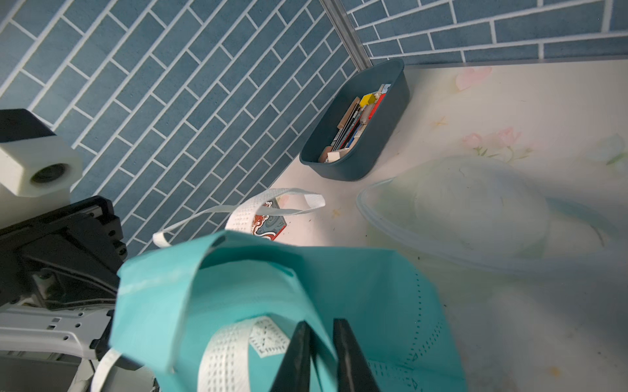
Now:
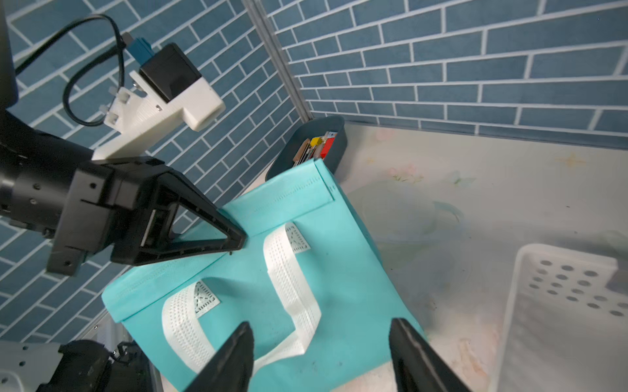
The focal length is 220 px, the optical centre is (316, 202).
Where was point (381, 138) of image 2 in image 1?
[464, 86]
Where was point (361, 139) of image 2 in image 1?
[431, 90]
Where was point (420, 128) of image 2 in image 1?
[542, 58]
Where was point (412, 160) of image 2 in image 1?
[515, 120]
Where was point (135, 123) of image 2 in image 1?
moved
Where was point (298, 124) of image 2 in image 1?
[351, 78]
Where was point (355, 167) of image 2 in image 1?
[415, 134]
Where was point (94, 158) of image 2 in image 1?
moved
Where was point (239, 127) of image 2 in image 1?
[282, 92]
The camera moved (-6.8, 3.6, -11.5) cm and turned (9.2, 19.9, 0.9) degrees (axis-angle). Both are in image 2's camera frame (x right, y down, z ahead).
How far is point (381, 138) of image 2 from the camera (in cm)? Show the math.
Same point in image 1: (464, 86)
Lens distortion: small, but non-square pixels can throw off triangulation
Depth ≈ 57.6 cm
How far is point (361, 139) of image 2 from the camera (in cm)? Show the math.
Same point in image 1: (431, 90)
Lens distortion: small, but non-square pixels can throw off triangulation
Depth ≈ 61.4 cm
